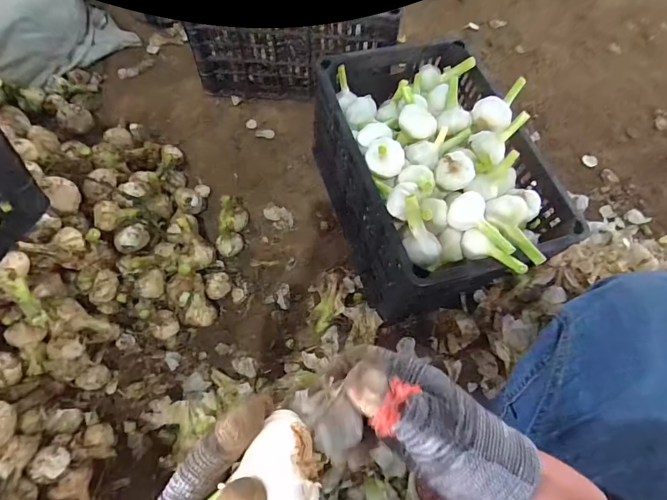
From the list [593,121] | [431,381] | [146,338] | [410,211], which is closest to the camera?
[431,381]

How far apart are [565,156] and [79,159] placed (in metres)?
1.07

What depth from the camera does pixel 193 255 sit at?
685 millimetres

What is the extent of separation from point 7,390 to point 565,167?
3.930ft

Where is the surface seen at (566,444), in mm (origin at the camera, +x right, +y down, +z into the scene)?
(204, 170, 330)

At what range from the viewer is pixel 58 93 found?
83.6cm

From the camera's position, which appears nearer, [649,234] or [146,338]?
[146,338]

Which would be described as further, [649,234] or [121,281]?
[649,234]

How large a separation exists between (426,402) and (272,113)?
80.7cm

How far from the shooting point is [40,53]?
0.81 meters

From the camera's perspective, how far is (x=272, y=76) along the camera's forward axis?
848 mm

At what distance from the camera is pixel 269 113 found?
885 mm

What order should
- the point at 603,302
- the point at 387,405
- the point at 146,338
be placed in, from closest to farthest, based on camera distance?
the point at 387,405 → the point at 603,302 → the point at 146,338

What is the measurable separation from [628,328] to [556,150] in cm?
79.5

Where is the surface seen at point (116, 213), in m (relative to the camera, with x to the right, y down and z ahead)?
(-0.357, -0.060, 0.627)

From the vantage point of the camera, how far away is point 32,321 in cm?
50.0

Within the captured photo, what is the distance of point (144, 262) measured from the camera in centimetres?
64.6

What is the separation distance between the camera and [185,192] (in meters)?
0.74

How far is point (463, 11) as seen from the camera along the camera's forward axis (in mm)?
1150

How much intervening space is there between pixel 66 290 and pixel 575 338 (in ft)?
2.23

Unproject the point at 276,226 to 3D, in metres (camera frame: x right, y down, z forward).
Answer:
(-0.117, -0.048, 0.779)

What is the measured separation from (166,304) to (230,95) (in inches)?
19.72

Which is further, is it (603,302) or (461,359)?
(461,359)
